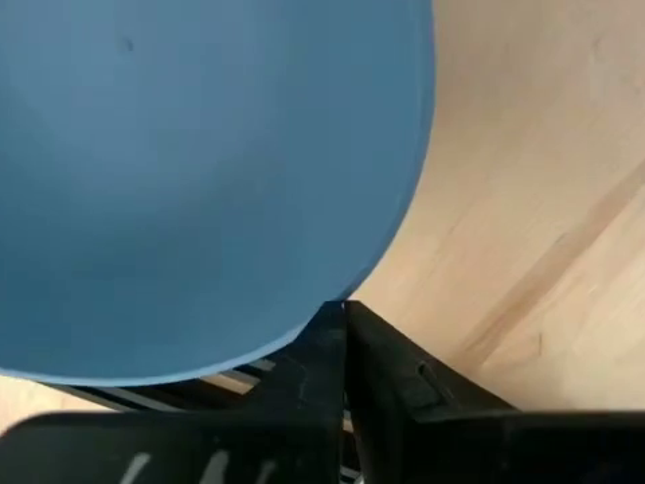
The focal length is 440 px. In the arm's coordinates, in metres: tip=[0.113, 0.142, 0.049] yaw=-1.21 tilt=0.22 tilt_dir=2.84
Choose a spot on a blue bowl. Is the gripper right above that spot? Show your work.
Blue bowl: pixel (151, 153)
Where the gripper would land: (361, 217)
Error right in the picture ≈ -0.069 m
Error up in the picture ≈ 0.027 m
Picture right, in the arm's axes = (cos(yaw), sin(yaw)) = (cos(-1.21), sin(-1.21)) = (0.353, -0.936)
Picture up, in the arm's axes = (-sin(yaw), cos(yaw)) = (0.936, 0.353)
Move = error right × picture right + error up × picture up = -0.069 × (0.353, -0.936) + 0.027 × (0.936, 0.353) = (0.001, 0.074) m
Target = tip + move = (0.113, 0.142) + (0.001, 0.074) = (0.114, 0.216) m
Distance to move = √(0.001² + 0.074²) = 0.074 m
Lined up (within 0.02 m)? 0.074 ≥ 0.02, so no
